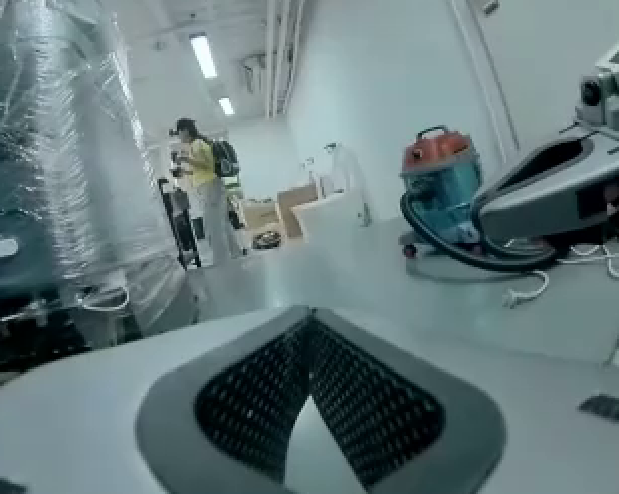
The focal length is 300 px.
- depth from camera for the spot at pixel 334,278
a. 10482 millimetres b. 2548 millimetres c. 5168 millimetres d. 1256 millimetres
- d
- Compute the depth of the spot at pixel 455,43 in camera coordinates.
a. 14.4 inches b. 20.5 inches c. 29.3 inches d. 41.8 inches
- d
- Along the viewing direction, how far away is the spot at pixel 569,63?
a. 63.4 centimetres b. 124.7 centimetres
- a
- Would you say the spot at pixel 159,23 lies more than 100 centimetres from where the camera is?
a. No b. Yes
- b
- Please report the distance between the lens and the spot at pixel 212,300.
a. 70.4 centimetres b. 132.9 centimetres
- b
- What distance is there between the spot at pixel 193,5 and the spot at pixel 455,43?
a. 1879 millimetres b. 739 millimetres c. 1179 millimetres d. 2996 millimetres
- d
